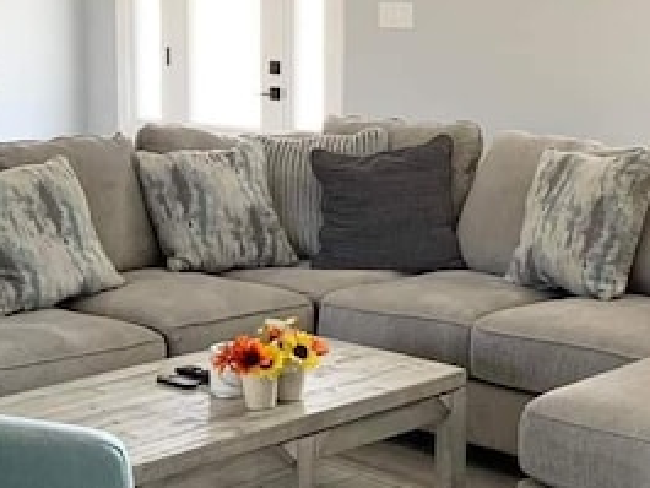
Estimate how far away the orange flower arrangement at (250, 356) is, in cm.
344.1
